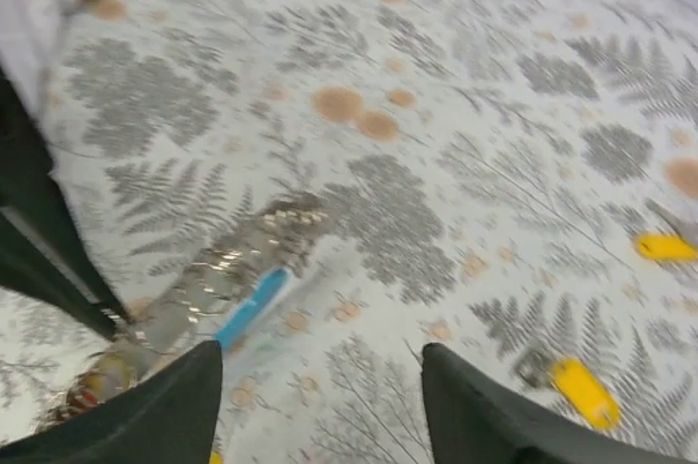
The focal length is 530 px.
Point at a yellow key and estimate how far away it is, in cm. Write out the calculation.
Position in the image: (571, 378)
Endpoints: (556, 361), (616, 425)
Size in the image = sqrt((616 - 556)^2 + (425 - 361)^2) = 88 px
True size ≈ 5.1 cm
Depth = focal length * true size / size in the image = 530 * 5.1 / 88 = 30.7 cm
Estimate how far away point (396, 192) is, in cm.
39.5
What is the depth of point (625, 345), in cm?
34.4
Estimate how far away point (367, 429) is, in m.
0.313
